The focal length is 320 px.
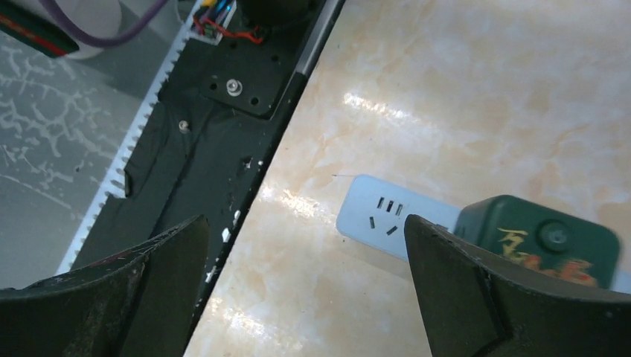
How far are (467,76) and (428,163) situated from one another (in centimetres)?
7.6

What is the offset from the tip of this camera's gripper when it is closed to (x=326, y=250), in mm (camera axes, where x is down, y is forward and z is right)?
(32, 92, 12)

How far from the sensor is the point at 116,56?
0.976ft

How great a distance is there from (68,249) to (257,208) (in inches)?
6.60

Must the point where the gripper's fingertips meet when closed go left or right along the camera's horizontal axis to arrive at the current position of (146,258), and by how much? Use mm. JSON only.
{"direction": "left", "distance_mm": 46}

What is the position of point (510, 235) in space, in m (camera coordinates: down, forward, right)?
(0.025, 0.143, 0.088)

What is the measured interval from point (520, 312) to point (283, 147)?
0.697 ft

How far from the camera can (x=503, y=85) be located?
0.791 feet

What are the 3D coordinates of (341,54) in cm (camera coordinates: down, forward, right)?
(-10.5, 26.8, 2.2)

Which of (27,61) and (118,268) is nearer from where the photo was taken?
(118,268)

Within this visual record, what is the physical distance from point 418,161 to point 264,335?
17.3 centimetres

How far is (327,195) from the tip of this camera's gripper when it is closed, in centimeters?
10.1

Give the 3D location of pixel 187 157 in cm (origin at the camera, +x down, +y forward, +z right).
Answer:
(-2.0, 26.7, -10.7)

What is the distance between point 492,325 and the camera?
7.8 centimetres

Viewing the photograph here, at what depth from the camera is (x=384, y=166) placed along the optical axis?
0.245 meters

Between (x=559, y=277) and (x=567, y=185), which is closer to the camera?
(x=559, y=277)

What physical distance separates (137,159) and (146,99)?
0.055 meters

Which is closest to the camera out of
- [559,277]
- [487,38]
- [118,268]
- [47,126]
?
[118,268]

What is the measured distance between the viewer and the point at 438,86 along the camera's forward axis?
0.249 meters

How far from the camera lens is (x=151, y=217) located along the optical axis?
0.862ft

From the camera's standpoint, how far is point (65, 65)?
1.001 feet

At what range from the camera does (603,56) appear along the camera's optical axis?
0.233 meters

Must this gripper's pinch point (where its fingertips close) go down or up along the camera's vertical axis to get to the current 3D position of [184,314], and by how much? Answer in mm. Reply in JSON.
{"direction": "down", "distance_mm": 30}

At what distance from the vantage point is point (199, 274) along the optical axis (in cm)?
13.7

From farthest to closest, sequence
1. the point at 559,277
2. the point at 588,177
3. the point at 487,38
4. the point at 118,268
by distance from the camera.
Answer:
the point at 487,38 > the point at 588,177 > the point at 559,277 > the point at 118,268

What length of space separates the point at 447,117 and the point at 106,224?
0.951 ft

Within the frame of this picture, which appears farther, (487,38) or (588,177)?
(487,38)
